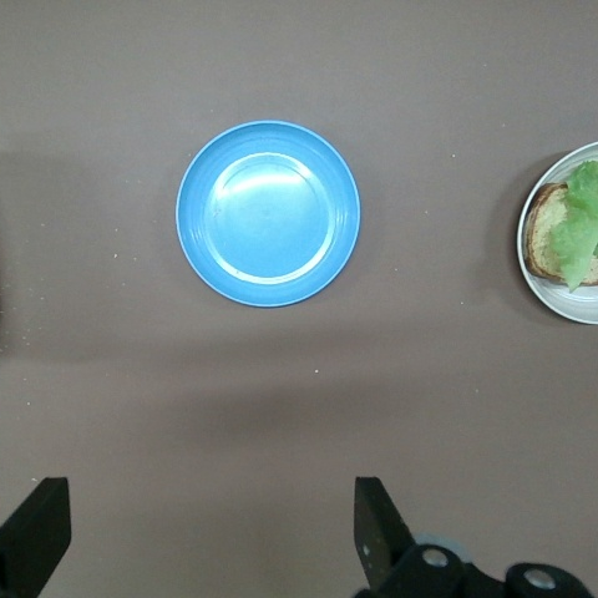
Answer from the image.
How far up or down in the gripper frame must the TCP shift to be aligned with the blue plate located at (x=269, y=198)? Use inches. up 5.8 inches
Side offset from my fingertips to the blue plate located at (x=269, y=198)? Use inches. right 1.5 inches
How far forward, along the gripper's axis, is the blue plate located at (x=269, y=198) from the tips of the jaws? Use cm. 38.7 centimetres
